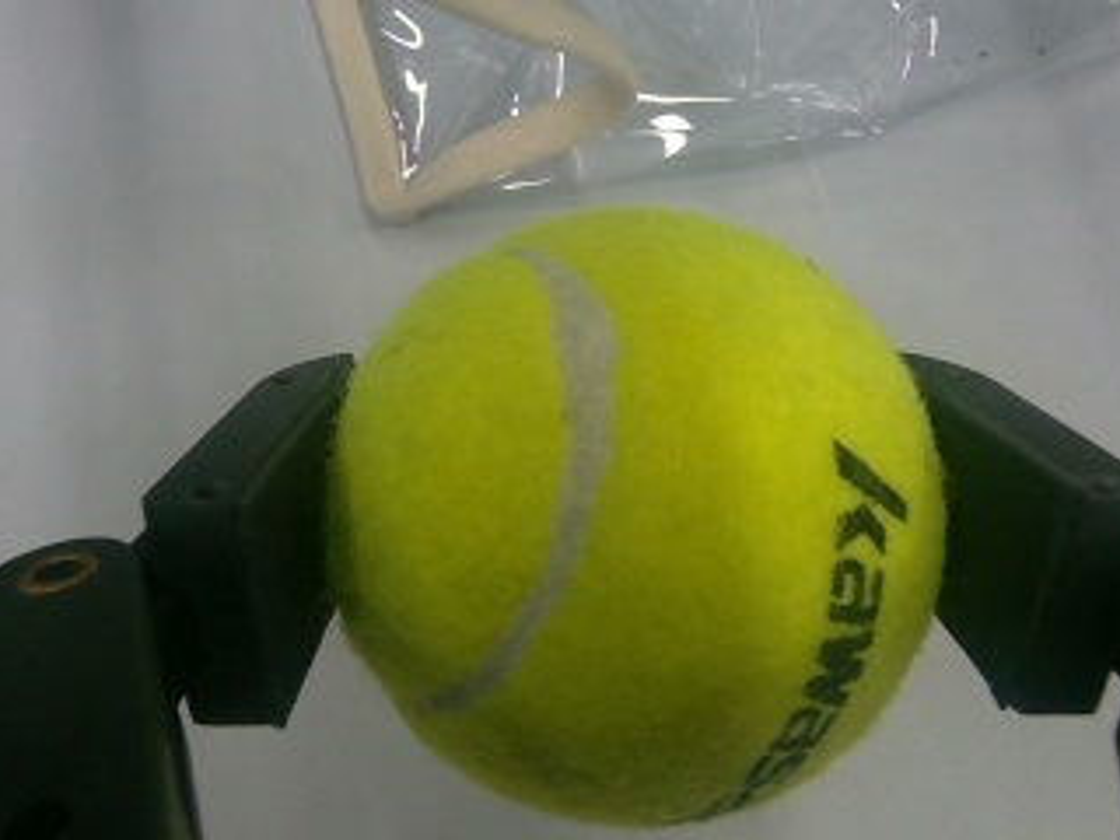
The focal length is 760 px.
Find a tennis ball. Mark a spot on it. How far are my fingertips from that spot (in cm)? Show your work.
Where the fingertips would meet: at (622, 464), depth ~ 11.2 cm
Tennis ball: at (638, 512), depth ~ 6.5 cm
Ahead = object depth - fingertip depth = 6.5 - 11.2 = -4.7 cm
Right of the fingertips ~ -0.2 cm
Down from the fingertips ~ 0.1 cm
Total distance = sqrt(ahead**2 + right**2 + down**2) = sqrt((-4.7)**2 + (-0.2)**2 + 0.1**2) = 4.7 cm
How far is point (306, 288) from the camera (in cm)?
18.4
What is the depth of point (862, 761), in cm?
16.0
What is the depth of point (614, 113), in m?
0.16
